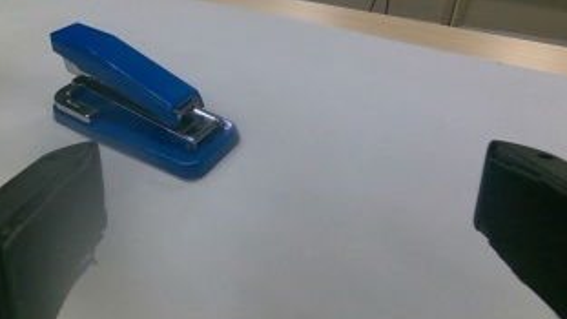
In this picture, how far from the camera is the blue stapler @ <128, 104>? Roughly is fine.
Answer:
24 cm, roughly.
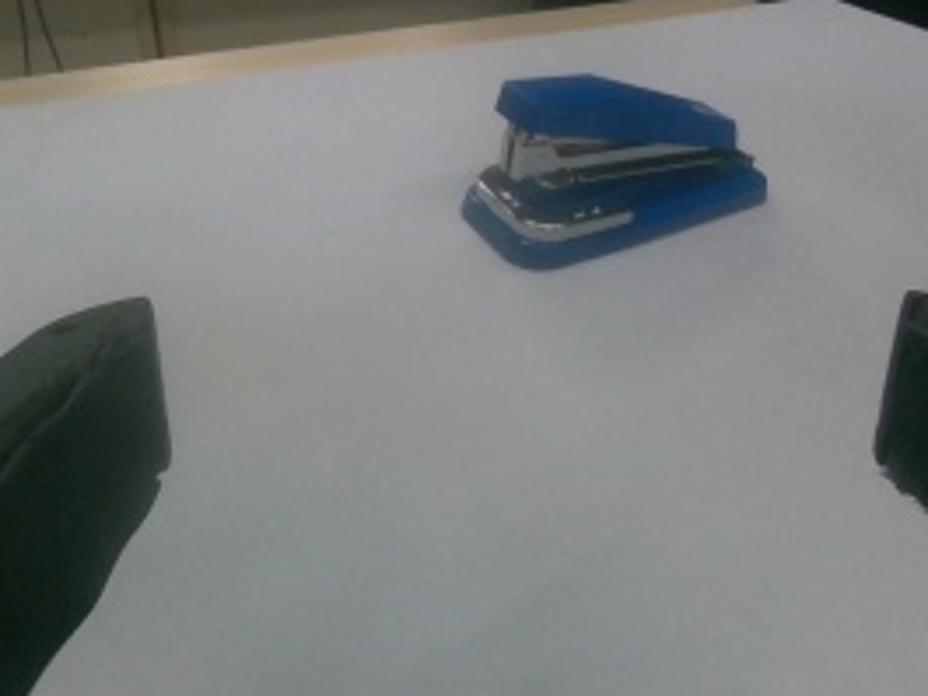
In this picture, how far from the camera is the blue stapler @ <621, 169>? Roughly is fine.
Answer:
30 cm, roughly.
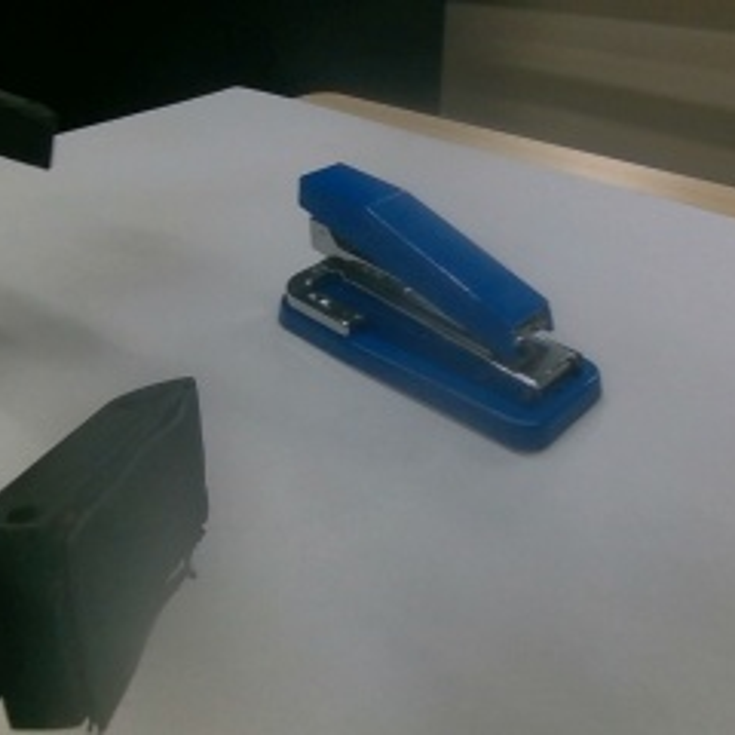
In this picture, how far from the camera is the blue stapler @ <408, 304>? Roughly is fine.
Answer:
25 cm, roughly.
